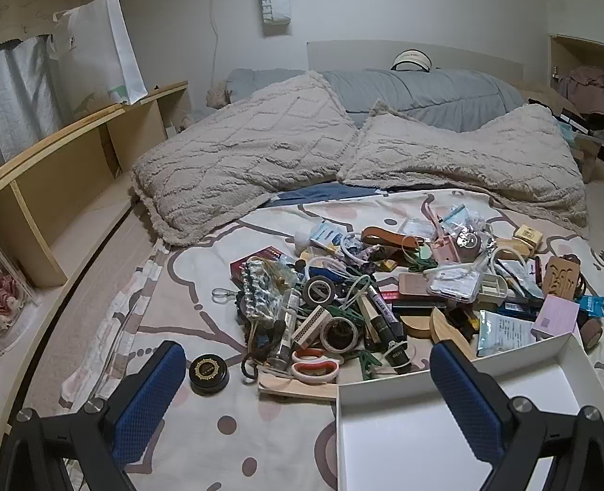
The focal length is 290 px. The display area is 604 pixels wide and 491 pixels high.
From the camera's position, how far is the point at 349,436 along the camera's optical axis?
0.253m

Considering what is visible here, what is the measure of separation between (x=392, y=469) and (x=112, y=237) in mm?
753

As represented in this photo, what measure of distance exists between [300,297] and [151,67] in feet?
4.428

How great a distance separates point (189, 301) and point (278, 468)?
0.928 feet

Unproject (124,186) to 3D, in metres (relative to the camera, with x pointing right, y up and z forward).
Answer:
(-0.613, 0.213, 0.863)

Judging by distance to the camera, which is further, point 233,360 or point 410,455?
point 233,360

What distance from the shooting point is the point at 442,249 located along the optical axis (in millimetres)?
451

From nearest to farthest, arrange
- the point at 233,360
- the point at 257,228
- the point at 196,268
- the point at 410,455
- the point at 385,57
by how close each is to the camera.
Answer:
the point at 410,455, the point at 233,360, the point at 196,268, the point at 257,228, the point at 385,57

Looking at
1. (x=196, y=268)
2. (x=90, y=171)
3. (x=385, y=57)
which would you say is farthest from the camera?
(x=385, y=57)

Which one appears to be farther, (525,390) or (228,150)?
(228,150)

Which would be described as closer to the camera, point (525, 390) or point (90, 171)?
point (525, 390)

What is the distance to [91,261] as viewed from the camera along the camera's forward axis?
0.565 meters

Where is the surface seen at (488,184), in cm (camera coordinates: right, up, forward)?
(42.8, 14.7, 56.2)

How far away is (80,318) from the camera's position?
0.414 meters

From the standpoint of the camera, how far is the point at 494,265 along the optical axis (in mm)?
395

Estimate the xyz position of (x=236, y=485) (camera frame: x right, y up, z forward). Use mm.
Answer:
(-66, -232, 208)

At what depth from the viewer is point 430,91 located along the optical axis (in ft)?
2.859

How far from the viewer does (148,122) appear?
0.904 metres

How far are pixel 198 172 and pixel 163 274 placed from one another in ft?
0.840

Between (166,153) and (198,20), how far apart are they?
0.842 m

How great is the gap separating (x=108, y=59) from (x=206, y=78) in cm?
63.0

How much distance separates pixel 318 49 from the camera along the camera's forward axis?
3.488 ft

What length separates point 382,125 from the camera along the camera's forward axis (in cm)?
82.5
